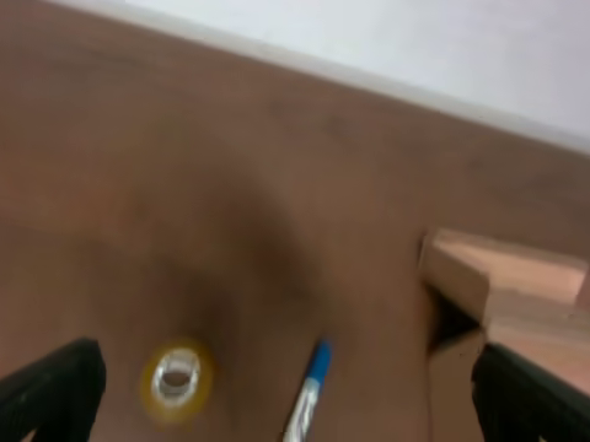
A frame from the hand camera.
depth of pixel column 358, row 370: 36 cm
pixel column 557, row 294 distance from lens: 44 cm
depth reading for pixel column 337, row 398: 35 cm
